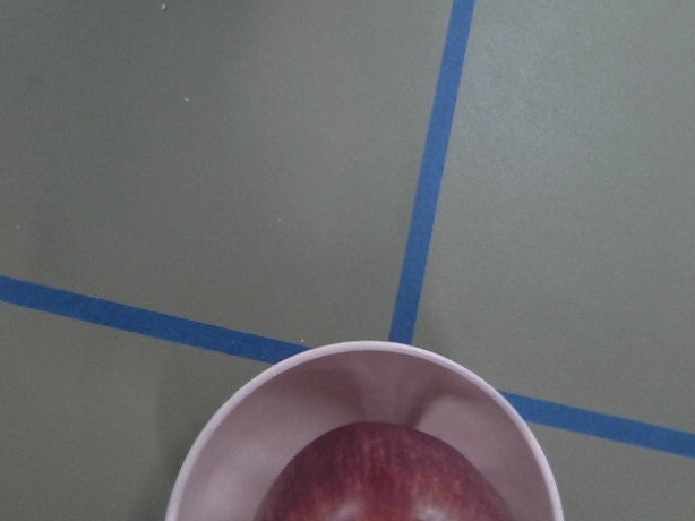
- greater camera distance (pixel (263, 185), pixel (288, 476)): Pixel (263, 185)
